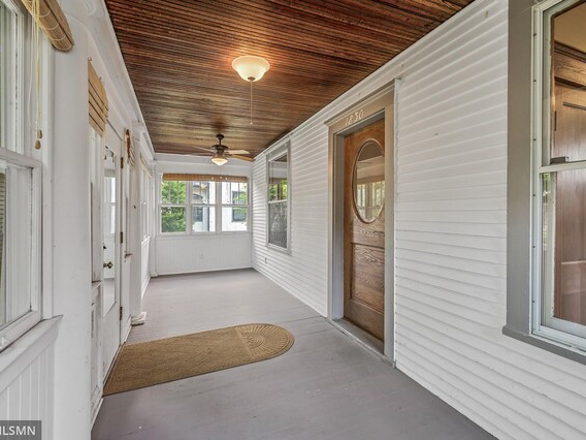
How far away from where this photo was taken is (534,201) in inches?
60.4

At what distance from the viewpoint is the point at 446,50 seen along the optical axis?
2049 millimetres

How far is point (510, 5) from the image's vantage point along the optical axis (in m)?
1.63

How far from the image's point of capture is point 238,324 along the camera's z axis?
139 inches

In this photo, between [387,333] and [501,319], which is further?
[387,333]

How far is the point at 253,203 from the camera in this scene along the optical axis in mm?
6972

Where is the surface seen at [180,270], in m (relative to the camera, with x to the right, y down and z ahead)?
(-2.49, 1.11, 6.52)

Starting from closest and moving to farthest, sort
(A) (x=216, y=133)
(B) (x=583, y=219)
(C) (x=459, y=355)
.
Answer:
(B) (x=583, y=219) → (C) (x=459, y=355) → (A) (x=216, y=133)

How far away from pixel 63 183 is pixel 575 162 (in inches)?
96.6

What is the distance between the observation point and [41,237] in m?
1.29

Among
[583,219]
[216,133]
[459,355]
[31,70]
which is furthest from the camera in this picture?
[216,133]

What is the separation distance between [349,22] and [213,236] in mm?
5534

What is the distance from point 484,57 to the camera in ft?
5.90

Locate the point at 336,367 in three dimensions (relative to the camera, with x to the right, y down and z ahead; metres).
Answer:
(0.39, 1.29, 2.55)

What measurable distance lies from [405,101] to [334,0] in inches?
38.4

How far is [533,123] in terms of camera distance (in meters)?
1.53

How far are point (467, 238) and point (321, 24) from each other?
70.5 inches

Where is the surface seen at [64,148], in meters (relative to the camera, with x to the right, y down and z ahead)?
(-1.06, -0.33, 1.38)

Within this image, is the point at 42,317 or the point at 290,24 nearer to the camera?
the point at 42,317

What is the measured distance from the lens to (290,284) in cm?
490

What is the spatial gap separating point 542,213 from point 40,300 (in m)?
2.47

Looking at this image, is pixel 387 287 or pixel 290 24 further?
pixel 387 287

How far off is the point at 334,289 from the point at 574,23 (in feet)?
9.77
